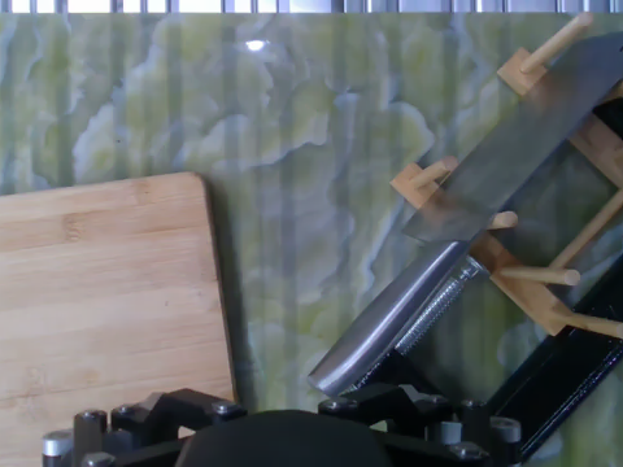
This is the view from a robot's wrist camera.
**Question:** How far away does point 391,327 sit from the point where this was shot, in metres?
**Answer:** Point 391,327 sits about 0.324 metres away.

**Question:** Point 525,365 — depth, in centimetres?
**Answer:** 41.7 centimetres, roughly.

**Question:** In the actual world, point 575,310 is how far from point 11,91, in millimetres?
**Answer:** The distance is about 422 millimetres.

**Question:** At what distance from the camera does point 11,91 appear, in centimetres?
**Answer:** Somewhere near 40.4 centimetres.

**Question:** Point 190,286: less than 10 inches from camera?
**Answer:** nope

